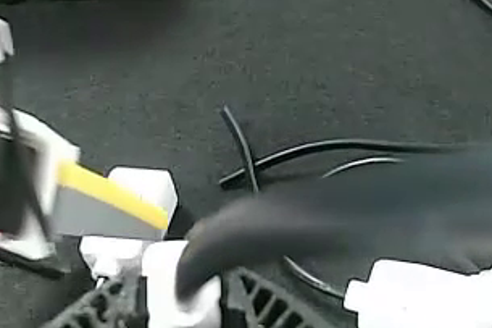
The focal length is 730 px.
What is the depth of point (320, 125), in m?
0.35
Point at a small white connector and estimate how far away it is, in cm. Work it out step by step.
Position in the image: (183, 325)
Edge pixels: (149, 315), (220, 309)
Size in the image = √((220 − 149)² + (315 − 309)²) = 71 px
Real size ≈ 1.1 cm
Distance from the camera = focal length × real size / size in the image = 730 × 1.1 / 71 = 11.3 cm
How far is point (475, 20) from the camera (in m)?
0.38
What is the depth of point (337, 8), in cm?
40.7
